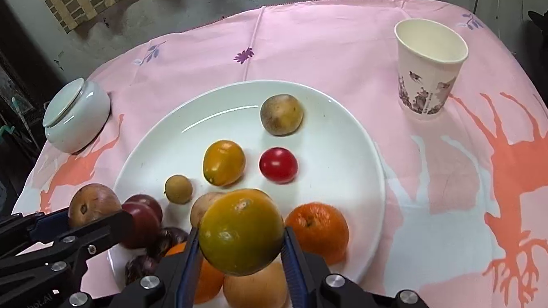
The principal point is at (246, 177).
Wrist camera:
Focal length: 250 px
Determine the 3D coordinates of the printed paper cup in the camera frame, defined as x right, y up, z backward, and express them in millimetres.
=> 187, 118, -177
